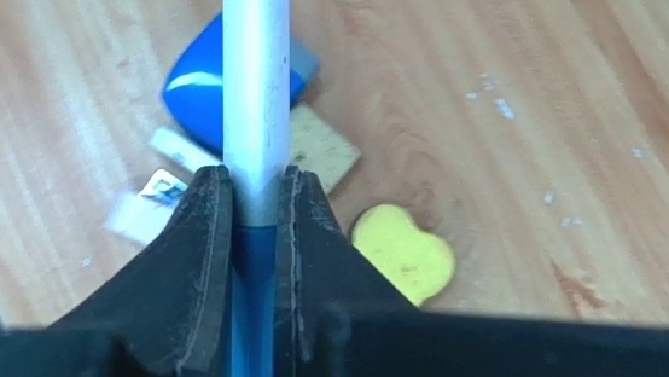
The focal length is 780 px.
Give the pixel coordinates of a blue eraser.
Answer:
[215, 81]

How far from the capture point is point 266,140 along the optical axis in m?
0.142

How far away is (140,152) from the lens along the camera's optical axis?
0.983 feet

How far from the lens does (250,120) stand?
14.3cm

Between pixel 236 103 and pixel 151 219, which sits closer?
pixel 236 103

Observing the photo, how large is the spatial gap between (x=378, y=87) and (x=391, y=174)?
0.115 ft

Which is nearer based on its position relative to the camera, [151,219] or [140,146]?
[151,219]

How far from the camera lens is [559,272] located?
310 mm

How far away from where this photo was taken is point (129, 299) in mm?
84

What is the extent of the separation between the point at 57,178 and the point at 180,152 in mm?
57

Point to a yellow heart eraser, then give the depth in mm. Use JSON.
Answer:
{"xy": [401, 250], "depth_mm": 287}

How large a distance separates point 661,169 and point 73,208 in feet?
0.753

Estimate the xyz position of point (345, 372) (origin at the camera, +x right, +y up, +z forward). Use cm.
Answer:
(0.0, -0.8, 3.4)

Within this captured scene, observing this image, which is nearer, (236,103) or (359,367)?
(359,367)

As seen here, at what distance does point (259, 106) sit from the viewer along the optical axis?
5.62 inches

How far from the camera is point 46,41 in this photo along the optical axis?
30.1 centimetres

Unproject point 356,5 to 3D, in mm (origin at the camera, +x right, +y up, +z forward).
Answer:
(9, 75, 316)

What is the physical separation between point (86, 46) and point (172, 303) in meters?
0.244

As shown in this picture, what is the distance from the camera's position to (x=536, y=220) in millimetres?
312
